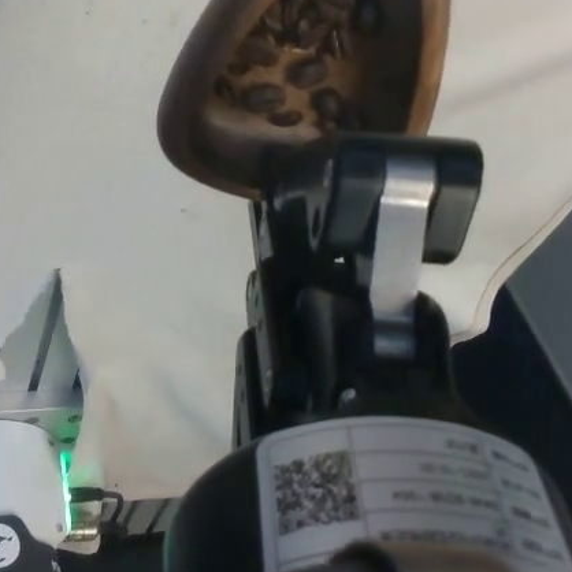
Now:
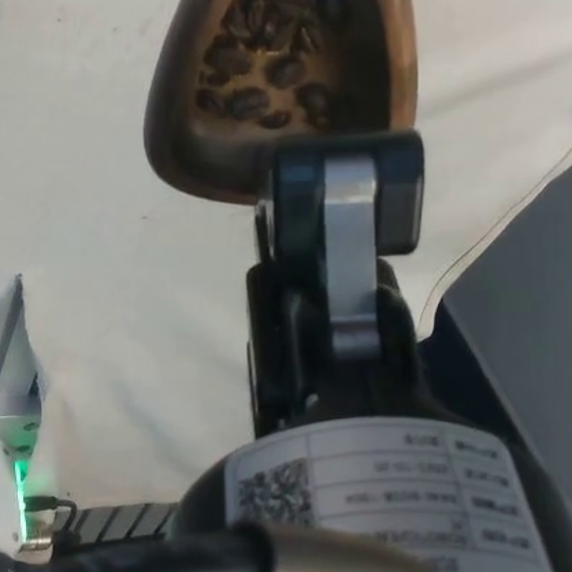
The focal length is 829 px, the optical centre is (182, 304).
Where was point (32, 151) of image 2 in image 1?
[65, 146]
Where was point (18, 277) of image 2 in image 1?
[57, 271]
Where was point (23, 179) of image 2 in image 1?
[58, 175]
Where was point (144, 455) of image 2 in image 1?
[190, 447]
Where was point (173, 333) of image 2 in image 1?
[215, 326]
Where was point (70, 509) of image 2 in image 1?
[116, 501]
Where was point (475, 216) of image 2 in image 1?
[531, 206]
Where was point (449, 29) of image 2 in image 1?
[497, 11]
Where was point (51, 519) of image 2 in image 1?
[98, 510]
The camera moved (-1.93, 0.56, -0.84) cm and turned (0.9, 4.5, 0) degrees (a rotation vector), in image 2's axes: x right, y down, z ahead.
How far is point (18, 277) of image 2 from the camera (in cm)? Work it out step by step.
In image 1: (57, 271)
Lens distortion: small
Without the rotation = (57, 271) rotated by (-0.9, -4.5, 0) degrees = (-10, 284)
Disparity in x = -10 - 18 = -28 px
Pixels from centre = -10 - 182 = -192 px
Depth = (focal length * move right - pixels from centre * move ahead) / disparity = (829 * (-1.93) - (-192) * (-0.84)) / (-28) = (-1599.97 - 161.28) / (-28) = -1761.25 / (-28) = 62.9 cm
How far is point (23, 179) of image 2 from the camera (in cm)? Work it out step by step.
In image 1: (58, 175)
Lens distortion: small
Without the rotation = (58, 175) rotated by (-0.9, -4.5, 0) degrees = (-9, 186)
Disparity in x = -9 - 23 = -32 px
Pixels from centre = -9 - 182 = -191 px
Depth = (focal length * move right - pixels from centre * move ahead) / disparity = (829 * (-1.93) - (-191) * (-0.84)) / (-32) = (-1599.97 - 160.44) / (-32) = -1760.41 / (-32) = 55.0 cm
